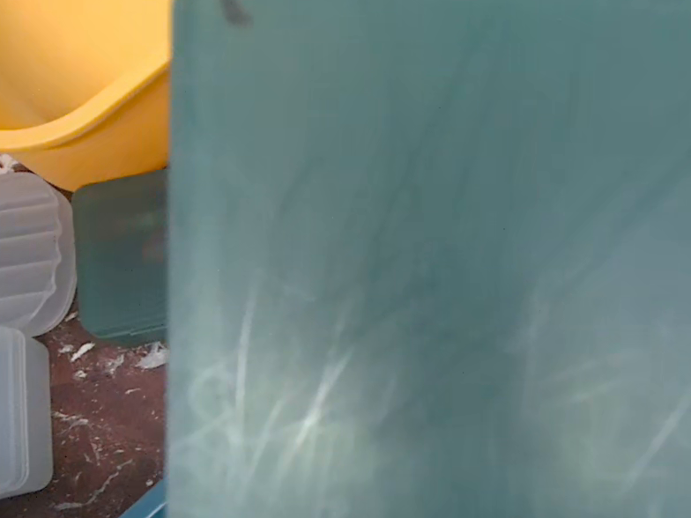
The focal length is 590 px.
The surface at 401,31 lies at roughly 2.5 in from the camera.
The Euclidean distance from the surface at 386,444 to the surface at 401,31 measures 1.6 in.
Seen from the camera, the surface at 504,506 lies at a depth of 2.4 in.
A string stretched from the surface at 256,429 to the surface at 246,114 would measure 1.2 in.
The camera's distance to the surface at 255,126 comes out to 2.6 in.
